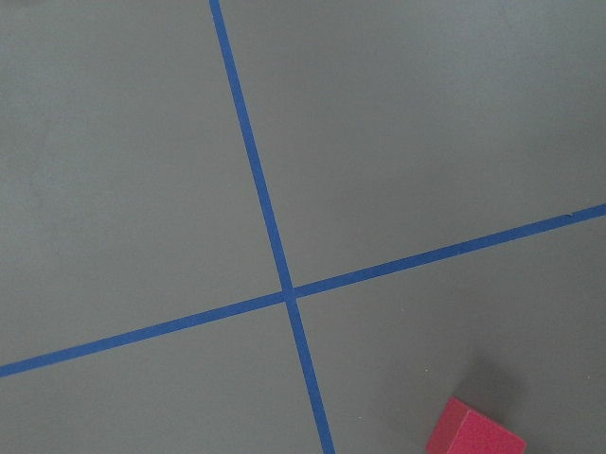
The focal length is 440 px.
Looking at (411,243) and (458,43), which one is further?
(458,43)

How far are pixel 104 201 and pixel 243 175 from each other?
138mm

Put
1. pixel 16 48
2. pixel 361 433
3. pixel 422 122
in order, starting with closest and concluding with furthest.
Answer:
pixel 361 433 < pixel 422 122 < pixel 16 48

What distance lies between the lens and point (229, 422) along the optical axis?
0.39m

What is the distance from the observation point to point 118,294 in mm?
413

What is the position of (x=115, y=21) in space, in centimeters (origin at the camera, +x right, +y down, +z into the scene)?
(-19.6, -21.7, 45.7)

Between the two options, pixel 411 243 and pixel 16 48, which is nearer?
pixel 411 243

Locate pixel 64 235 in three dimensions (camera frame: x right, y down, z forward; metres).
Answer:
(-0.230, 0.007, 0.424)

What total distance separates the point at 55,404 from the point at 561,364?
45.5 cm

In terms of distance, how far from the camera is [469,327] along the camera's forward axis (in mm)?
394

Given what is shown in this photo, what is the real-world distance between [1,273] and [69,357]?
107 mm

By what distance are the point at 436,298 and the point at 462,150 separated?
0.14m

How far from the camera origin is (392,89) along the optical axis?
432 millimetres

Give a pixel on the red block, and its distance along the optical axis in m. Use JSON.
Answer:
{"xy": [473, 430], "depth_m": 0.334}

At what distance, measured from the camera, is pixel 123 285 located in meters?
0.41

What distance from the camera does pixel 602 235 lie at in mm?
401

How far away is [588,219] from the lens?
1.326 feet

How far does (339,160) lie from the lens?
1.390ft
